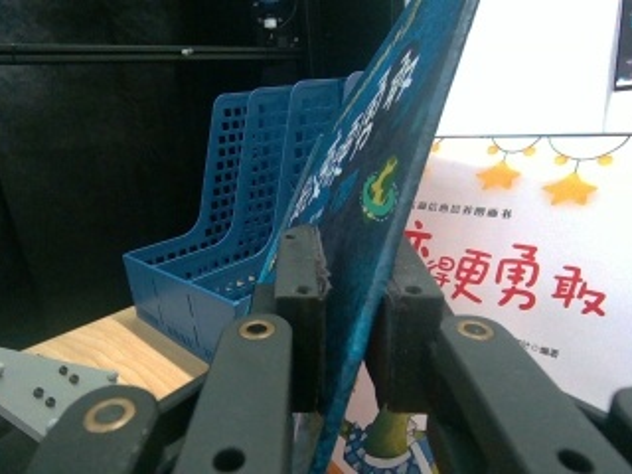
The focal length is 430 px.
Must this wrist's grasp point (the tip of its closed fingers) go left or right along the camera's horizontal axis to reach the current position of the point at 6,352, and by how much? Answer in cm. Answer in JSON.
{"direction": "left", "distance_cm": 15.6}

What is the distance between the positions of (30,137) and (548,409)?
128.1cm

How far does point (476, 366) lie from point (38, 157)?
1.265 metres

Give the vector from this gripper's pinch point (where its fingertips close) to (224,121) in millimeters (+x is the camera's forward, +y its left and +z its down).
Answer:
(508, 139, -175)

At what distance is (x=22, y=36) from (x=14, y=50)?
0.301 feet

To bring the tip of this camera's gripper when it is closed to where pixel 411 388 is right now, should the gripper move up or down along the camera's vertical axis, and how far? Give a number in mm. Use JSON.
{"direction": "down", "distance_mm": 21}

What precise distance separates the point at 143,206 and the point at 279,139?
0.830 metres

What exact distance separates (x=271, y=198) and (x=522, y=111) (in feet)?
4.639

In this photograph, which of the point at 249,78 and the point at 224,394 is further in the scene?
the point at 249,78

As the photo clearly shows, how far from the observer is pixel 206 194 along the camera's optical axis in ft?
2.035

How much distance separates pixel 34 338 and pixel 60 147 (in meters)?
0.511

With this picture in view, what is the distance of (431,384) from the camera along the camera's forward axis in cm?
7.7

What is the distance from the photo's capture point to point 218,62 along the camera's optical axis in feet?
4.559

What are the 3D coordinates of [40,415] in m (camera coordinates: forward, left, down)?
(0.195, 0.128, 0.083)

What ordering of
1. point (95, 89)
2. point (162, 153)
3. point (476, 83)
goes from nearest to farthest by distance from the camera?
point (95, 89) → point (162, 153) → point (476, 83)

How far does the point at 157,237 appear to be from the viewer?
51.83 inches

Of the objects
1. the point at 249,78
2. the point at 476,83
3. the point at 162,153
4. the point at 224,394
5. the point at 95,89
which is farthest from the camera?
the point at 476,83

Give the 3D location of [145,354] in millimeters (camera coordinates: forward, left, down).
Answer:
(478, 193, 133)

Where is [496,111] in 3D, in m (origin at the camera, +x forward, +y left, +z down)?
(1.689, -0.703, -0.490)

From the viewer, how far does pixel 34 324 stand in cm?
110.2

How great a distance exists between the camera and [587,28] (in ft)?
4.855

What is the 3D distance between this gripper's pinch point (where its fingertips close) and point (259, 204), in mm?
477

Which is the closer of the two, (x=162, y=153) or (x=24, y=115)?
(x=24, y=115)

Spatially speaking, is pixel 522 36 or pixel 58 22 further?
pixel 522 36

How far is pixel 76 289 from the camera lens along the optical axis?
116.7 cm

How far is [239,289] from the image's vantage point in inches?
19.29

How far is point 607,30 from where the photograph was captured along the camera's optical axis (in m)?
1.457
